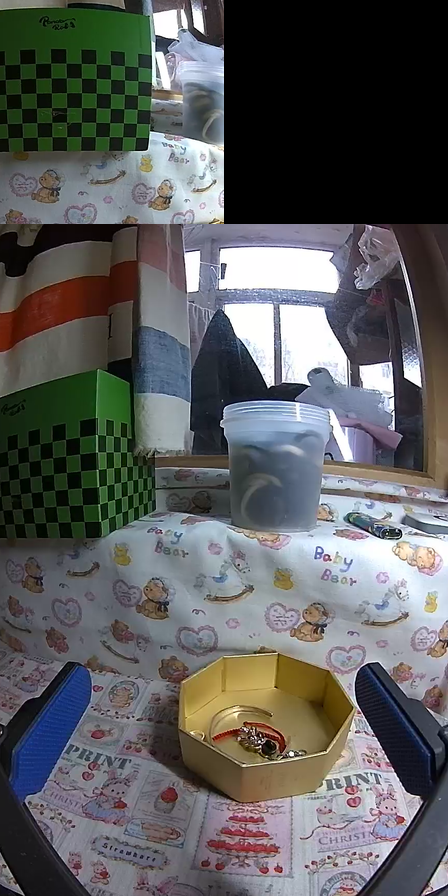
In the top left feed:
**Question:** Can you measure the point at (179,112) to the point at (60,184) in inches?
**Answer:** About 9.3 inches apart.

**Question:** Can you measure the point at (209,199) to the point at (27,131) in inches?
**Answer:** About 9.4 inches apart.

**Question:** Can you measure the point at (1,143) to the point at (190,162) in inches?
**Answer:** About 8.1 inches apart.

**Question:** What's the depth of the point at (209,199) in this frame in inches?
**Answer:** It's about 11.6 inches away.

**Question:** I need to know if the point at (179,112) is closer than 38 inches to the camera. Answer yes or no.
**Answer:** yes

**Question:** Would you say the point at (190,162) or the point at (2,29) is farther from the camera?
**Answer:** It's the point at (190,162).

